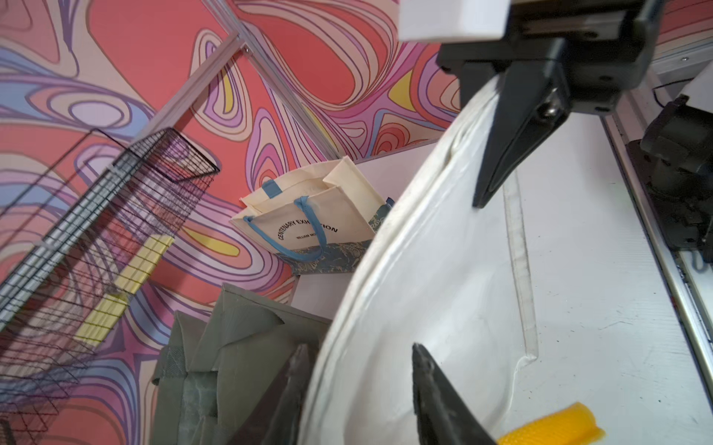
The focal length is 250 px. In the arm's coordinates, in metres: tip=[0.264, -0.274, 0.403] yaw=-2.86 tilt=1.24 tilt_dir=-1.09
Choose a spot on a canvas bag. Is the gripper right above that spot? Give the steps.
Canvas bag: pixel (313, 215)
Going straight down, the gripper lands at: (358, 359)
Error right in the picture ≈ -0.203 m
Error up in the picture ≈ 0.295 m
Picture right, in the arm's axes = (cos(yaw), sin(yaw)) = (cos(-2.86), sin(-2.86)) = (-0.961, -0.278)
Picture up, in the arm's axes = (-sin(yaw), cos(yaw)) = (0.278, -0.961)
Move = error right × picture right + error up × picture up = -0.203 × (-0.961, -0.278) + 0.295 × (0.278, -0.961) = (0.277, -0.227) m
Goal = tip + move = (0.264, -0.274) + (0.277, -0.227) = (0.541, -0.501) m
Length of the move = √(0.277² + (-0.227)²) = 0.358 m
Lined up (within 0.02 m)? 0.358 ≥ 0.02, so no
